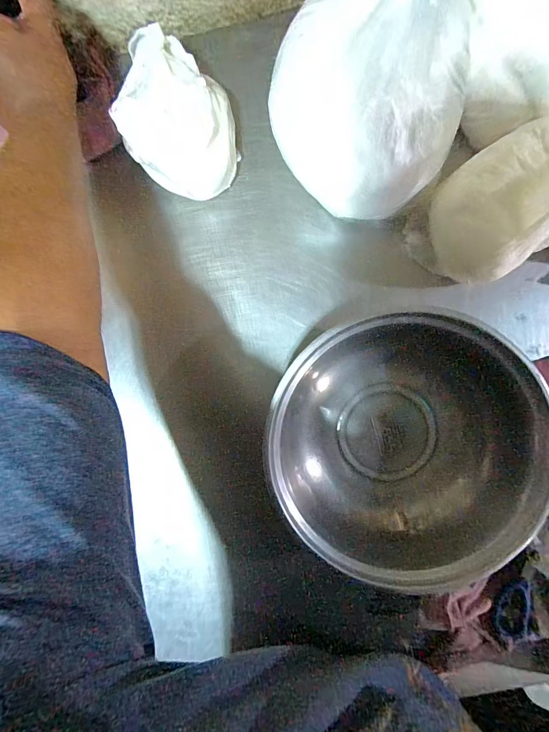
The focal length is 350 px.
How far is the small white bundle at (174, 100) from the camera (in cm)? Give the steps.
Edges: (128, 41), (239, 161)
Physical size ≈ 17.2 cm
Apparent size = √((239 − 128)² + (161 − 41)²) = 163 px
Depth = focal length × physical size / apparent size = 350 × 17.2 / 163 = 36.9 cm
